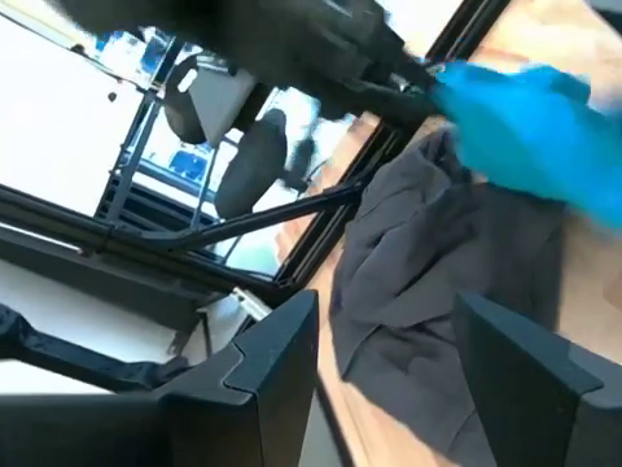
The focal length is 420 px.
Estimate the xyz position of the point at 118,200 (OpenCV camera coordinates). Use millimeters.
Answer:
(-1151, -199, 2630)

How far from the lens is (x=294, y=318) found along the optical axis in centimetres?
8.6

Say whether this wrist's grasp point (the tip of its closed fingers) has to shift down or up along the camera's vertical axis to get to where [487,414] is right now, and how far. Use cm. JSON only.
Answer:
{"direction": "down", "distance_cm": 1.8}

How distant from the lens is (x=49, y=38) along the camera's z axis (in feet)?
8.667

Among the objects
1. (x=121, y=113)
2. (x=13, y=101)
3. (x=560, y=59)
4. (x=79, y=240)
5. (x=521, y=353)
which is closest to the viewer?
(x=521, y=353)

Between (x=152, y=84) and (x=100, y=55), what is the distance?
0.333 metres

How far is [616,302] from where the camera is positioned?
31.5 cm

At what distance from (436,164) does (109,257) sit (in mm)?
442

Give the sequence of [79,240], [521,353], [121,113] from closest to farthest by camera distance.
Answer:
[521,353], [79,240], [121,113]

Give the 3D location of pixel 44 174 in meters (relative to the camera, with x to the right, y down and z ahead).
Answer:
(-1.453, -0.323, 2.425)

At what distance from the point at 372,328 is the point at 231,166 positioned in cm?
147.1

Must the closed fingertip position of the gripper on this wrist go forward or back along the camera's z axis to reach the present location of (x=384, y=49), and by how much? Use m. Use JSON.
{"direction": "forward", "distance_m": 0.129}

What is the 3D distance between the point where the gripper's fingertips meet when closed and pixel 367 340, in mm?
337

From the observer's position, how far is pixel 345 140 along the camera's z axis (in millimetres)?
760

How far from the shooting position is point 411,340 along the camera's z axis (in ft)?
1.278

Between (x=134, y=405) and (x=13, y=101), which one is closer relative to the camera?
(x=134, y=405)

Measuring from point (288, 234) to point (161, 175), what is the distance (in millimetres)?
2410

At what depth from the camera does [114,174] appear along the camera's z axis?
2.662 m

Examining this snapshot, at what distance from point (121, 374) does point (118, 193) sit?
84.36 inches

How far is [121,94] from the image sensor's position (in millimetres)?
2809

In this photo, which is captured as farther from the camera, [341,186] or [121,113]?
[121,113]

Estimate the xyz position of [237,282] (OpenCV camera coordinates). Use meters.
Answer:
(-0.112, 0.076, 0.664)

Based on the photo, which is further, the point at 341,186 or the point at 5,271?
the point at 5,271

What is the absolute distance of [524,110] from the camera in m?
0.240

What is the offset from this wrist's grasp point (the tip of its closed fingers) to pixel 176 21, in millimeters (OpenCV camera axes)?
(-94, -135, 129)

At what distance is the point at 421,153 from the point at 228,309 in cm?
233.6

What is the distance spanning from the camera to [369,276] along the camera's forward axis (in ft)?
1.312
